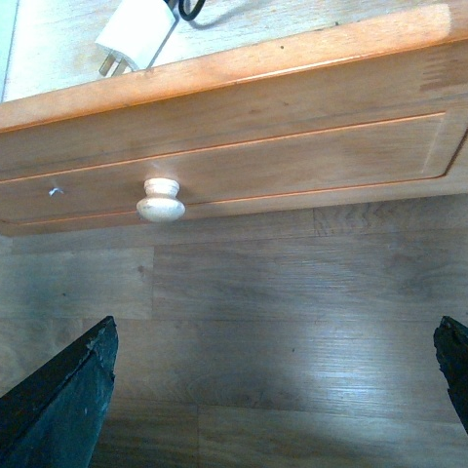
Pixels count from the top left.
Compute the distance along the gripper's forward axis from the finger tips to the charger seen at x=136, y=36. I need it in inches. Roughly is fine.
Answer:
Around 9 inches to go.
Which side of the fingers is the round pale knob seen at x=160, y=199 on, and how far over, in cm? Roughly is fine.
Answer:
I'd say 5 centimetres left.
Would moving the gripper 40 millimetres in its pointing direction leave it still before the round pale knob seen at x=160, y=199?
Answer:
Yes
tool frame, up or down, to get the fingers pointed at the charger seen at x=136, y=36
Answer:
The gripper should go up.
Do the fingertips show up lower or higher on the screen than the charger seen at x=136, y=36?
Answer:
In the photo, the fingertips appear lower than the charger seen at x=136, y=36.
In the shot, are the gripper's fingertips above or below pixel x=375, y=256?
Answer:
In the shot, the gripper's fingertips are below pixel x=375, y=256.
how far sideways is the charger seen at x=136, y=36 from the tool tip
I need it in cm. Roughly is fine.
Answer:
I'd say 8 centimetres left.
